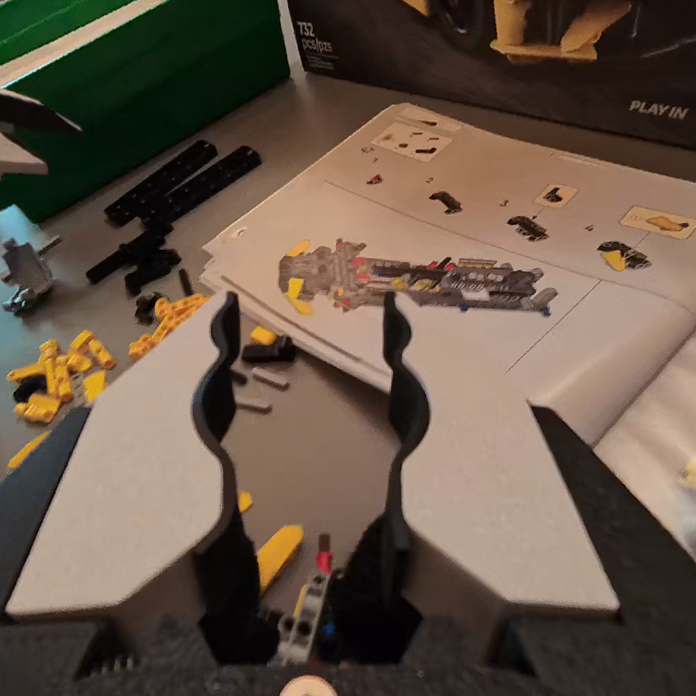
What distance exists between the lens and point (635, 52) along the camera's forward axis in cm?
29.7

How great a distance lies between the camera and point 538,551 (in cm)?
7.0

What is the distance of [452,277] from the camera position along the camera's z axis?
28.7 cm

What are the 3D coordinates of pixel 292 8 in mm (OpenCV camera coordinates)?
(-48, -281, 432)

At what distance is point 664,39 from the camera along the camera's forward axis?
0.284 m

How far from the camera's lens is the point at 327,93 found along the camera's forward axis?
1.471 feet

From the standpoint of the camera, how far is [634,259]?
0.845ft

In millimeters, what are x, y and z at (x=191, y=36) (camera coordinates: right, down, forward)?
(-124, -243, 402)

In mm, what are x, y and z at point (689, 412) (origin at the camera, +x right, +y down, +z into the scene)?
(139, 26, 224)

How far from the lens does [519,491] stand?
7.8cm

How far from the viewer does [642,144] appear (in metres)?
0.328

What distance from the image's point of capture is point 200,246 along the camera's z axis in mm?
366
